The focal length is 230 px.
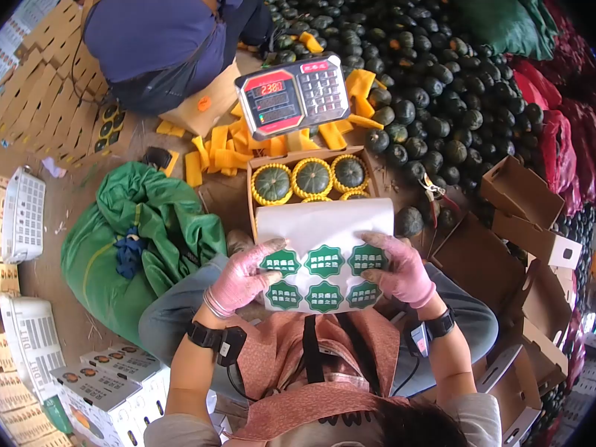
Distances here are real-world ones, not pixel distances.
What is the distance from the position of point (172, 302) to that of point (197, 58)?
617mm

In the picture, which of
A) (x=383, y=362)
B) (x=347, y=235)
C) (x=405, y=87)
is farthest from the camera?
(x=405, y=87)

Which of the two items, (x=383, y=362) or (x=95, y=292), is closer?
(x=383, y=362)

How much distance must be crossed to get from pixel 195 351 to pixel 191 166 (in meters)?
0.679

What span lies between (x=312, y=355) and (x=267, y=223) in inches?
10.58

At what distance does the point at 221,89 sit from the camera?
71.2 cm

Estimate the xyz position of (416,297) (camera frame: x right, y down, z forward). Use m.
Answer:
(0.174, 0.106, 0.288)

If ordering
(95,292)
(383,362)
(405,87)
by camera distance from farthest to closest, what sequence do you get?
(405,87)
(95,292)
(383,362)

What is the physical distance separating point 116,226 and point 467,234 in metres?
1.272

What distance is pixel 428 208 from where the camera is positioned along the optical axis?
2.335 ft

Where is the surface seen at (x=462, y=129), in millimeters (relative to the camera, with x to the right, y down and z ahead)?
(669, -379, 682)

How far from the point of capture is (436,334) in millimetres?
276

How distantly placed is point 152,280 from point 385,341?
60.2 cm

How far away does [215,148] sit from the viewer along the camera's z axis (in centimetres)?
74.4

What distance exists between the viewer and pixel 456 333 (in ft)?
0.884

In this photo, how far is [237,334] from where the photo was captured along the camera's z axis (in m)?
0.304

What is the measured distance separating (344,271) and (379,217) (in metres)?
0.097

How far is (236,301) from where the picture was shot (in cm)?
30.7

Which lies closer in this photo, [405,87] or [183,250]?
[183,250]

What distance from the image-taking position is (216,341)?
1.004 ft

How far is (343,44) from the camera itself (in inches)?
31.18

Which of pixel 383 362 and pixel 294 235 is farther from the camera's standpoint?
pixel 383 362

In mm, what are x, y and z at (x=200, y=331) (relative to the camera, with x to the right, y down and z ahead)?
(-146, 163, 293)
